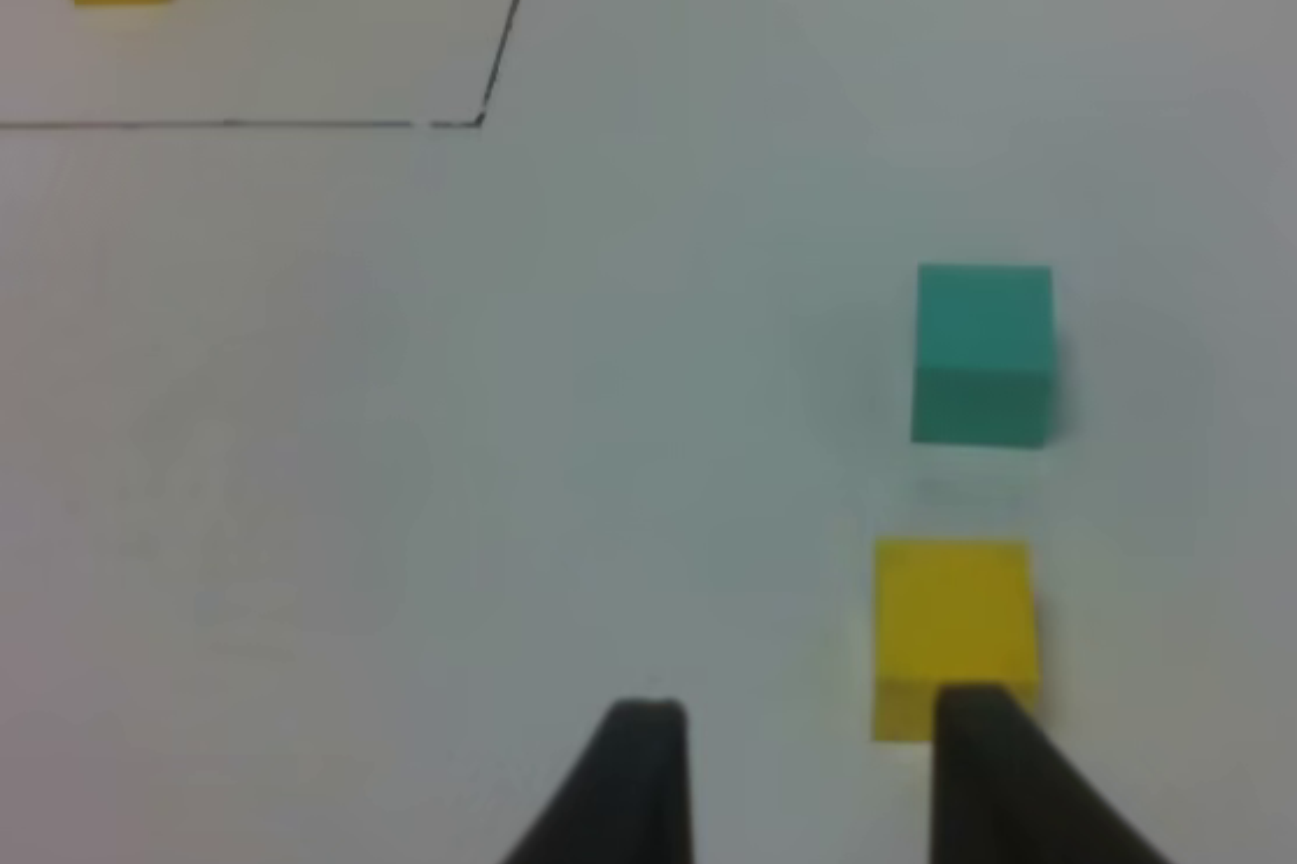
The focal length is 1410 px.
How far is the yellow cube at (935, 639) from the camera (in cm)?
35.5
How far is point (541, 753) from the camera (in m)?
0.376
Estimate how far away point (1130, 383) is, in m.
0.446
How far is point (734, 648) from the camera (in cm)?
39.3
